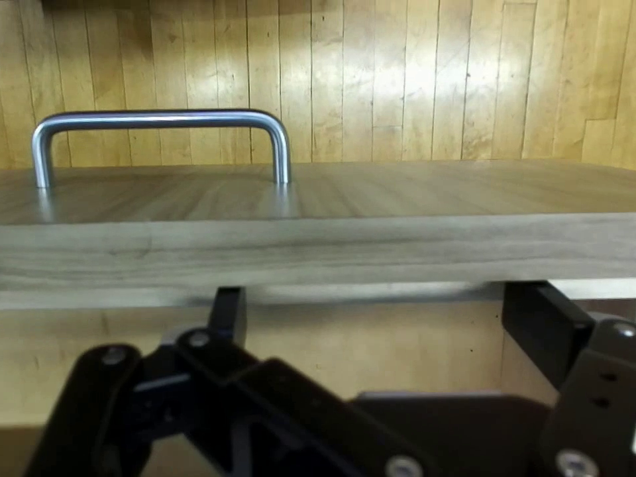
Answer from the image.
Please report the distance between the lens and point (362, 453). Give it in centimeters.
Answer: approximately 7.2 centimeters
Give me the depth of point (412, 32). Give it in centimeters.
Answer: approximately 87.9 centimeters
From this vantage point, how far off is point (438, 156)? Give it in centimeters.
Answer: approximately 93.7 centimeters
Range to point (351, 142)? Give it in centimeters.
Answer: approximately 92.0 centimeters
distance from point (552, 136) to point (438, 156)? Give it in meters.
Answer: approximately 0.214 meters
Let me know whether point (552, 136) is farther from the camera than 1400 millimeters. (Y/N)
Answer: N
